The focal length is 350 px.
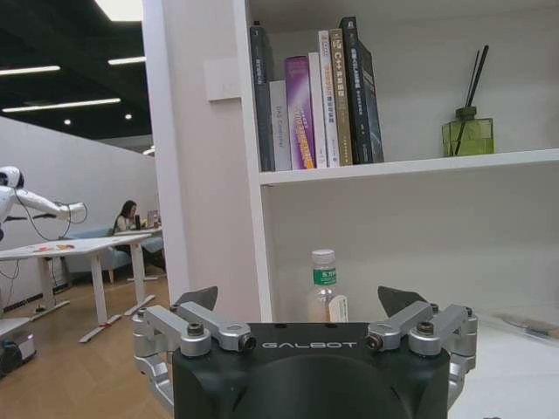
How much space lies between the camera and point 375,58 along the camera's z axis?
76.1 centimetres

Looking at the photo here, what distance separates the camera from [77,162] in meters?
4.989

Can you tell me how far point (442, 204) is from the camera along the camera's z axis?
78.1 cm

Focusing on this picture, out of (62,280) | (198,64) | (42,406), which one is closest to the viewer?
(198,64)

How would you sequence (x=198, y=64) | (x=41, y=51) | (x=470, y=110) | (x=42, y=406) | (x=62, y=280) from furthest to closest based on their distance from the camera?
(x=41, y=51) > (x=62, y=280) > (x=42, y=406) > (x=198, y=64) > (x=470, y=110)

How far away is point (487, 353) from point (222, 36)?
84.0 centimetres

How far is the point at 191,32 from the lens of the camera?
2.568ft

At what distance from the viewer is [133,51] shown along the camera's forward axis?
18.597 feet

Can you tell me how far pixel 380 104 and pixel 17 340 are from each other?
9.410ft

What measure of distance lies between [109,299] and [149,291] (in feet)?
1.553

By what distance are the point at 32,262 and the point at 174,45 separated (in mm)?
4237

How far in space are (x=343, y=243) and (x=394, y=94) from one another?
352mm

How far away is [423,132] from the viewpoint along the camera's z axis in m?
0.771

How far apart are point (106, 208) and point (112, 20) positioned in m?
2.745

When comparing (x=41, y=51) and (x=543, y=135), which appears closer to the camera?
(x=543, y=135)

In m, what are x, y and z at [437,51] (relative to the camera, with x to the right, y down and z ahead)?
(0.345, -0.363, 0.757)

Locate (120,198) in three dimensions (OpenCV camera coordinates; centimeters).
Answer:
(-267.3, -27.3, 572.5)

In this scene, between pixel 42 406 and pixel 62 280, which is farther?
pixel 62 280

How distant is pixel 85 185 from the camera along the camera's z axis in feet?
16.656

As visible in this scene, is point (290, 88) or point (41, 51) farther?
point (41, 51)

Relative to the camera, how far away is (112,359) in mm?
2386

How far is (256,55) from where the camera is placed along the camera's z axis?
590 millimetres

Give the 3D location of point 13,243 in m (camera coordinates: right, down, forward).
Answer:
(-2.920, 0.307, 3.725)
